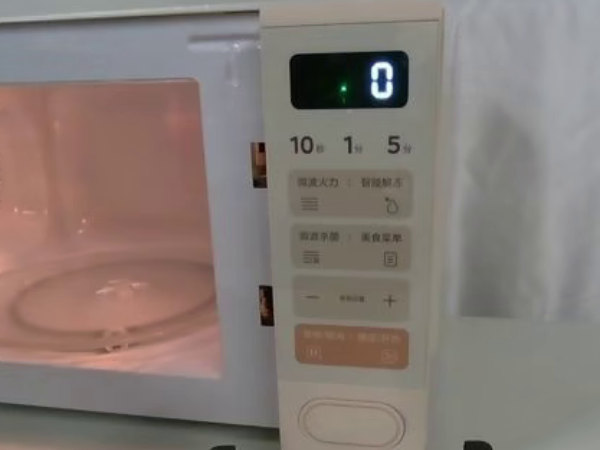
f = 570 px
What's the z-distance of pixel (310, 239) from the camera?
~10.9 inches.

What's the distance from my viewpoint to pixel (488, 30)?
~22.8 inches.

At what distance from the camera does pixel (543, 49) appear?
~22.3 inches.

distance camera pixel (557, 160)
~22.6 inches.

